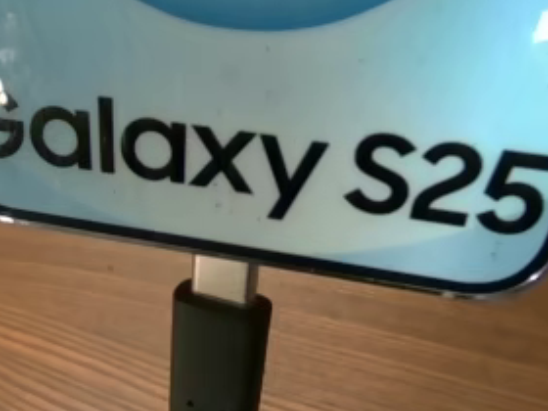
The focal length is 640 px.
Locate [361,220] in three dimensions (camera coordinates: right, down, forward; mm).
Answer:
(9, 2, 67)

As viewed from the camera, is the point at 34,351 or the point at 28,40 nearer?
the point at 28,40

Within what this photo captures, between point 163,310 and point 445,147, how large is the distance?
0.315m

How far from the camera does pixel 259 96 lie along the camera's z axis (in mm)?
63

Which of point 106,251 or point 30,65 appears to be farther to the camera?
point 106,251

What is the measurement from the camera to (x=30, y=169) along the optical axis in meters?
0.070

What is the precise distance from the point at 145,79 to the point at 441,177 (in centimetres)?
3.1

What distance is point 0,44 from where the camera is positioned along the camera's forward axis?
0.210 feet

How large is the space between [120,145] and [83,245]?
340 mm

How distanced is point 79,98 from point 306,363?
0.895 feet

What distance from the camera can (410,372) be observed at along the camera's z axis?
0.297 meters

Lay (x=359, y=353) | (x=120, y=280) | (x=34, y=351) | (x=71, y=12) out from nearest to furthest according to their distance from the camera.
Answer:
(x=71, y=12), (x=359, y=353), (x=120, y=280), (x=34, y=351)

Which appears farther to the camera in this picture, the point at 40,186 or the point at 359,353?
the point at 359,353

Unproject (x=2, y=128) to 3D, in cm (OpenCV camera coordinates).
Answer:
(-3.0, -0.9, 6.8)

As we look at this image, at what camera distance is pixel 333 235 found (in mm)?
68

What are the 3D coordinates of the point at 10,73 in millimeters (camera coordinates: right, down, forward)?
(-28, -14, 65)

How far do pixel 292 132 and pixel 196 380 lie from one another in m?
0.038

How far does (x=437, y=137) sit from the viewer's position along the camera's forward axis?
0.205 ft

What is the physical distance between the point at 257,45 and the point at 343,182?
16 millimetres

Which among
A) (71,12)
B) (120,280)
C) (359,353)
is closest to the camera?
(71,12)

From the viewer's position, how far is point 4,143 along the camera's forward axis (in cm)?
6.9

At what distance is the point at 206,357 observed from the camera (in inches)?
3.20

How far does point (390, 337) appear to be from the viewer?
0.302 metres
